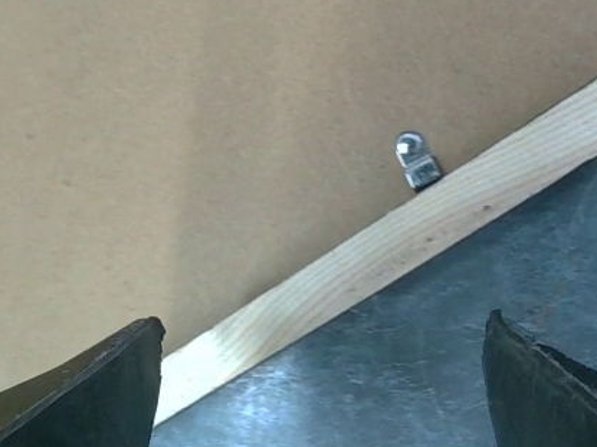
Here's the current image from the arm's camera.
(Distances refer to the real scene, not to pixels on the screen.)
The estimated distance from the point at [229, 276] to the point at [233, 309] is 10mm.
Checking the point at [286, 355] against the point at [571, 173], the farther from the camera turns out to be the point at [286, 355].
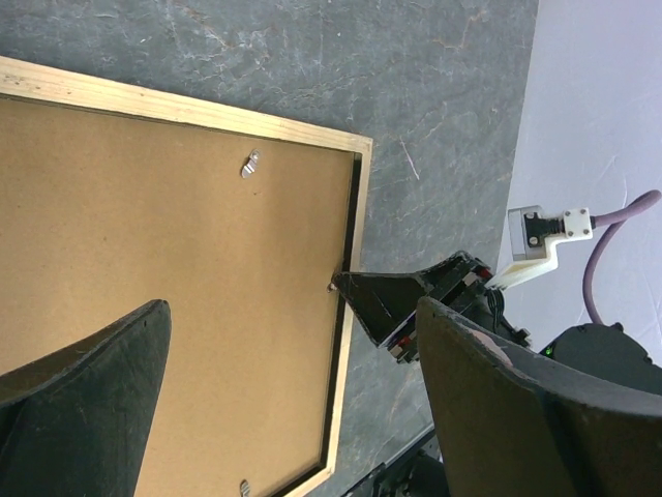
The estimated distance from the point at [442, 174] to the point at [147, 404] is 510mm.
Checking the point at [147, 404] against the point at [311, 275], the farther from the camera turns out to be the point at [311, 275].
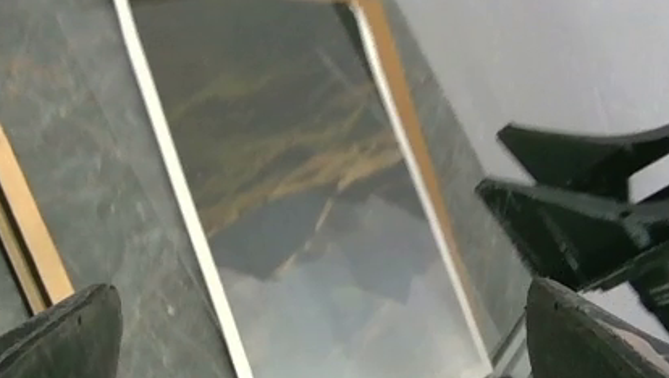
The estimated distance from the point at [592, 110] to the point at [34, 167] is 580mm.
Checking the point at [81, 149] against the point at [16, 302], the farther from the camera turns out to be the point at [81, 149].
